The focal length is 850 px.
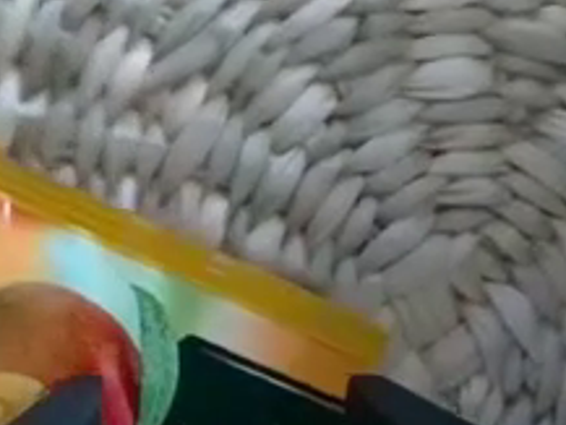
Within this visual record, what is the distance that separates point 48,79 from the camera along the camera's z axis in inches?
4.20

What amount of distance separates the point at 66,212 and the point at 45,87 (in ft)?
0.063

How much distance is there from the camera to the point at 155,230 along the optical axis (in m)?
0.101

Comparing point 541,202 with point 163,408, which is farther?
point 541,202

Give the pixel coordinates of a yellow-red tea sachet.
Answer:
(14, 405)

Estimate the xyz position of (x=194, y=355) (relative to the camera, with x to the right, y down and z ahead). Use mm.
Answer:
(-11, 17, 101)

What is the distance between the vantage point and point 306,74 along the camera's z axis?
11.5 centimetres

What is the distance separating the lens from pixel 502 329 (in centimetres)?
12.3

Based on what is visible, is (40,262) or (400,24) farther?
(400,24)

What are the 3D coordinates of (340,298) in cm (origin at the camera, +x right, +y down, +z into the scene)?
(0.7, 1.2, 11.7)

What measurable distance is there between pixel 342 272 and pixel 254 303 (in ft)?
0.060

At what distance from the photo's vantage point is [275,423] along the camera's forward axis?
0.104m

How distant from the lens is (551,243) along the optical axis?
0.125m

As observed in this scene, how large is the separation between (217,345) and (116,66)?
3.8 centimetres

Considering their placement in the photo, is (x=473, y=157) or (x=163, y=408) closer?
(x=163, y=408)

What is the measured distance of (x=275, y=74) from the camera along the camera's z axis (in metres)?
0.114

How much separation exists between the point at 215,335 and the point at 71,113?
0.034 meters

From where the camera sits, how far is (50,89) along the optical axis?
107 millimetres
